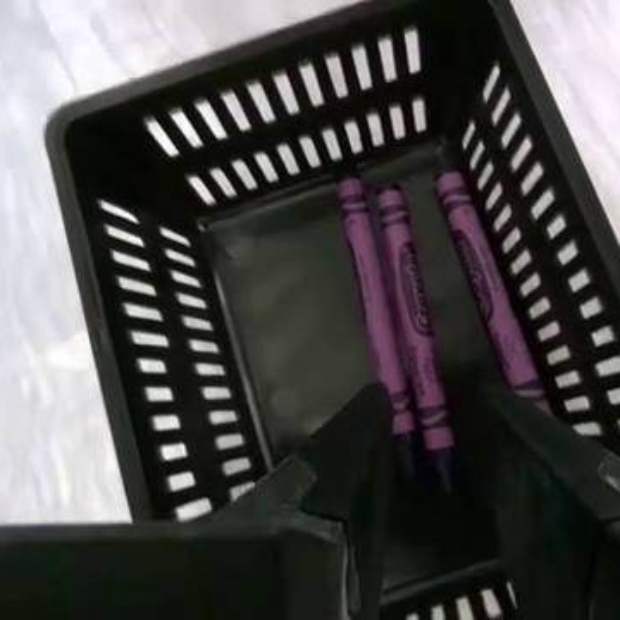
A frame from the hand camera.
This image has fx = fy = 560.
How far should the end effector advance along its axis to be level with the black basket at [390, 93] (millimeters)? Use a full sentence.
Along where the gripper points, the separation between its tips and the black basket at [390, 93] is 69 mm.
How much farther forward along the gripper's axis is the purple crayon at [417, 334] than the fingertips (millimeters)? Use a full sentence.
Along the tool axis, the purple crayon at [417, 334] sits beyond the tool tip by 53 mm.
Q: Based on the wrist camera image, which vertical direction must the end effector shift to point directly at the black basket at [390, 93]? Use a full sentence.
Per the wrist feed, pointing the jaws at the black basket at [390, 93] needs a move up.
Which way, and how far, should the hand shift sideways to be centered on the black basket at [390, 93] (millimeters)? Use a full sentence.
The side-to-side move that centers the gripper on the black basket at [390, 93] is 8 mm to the left.
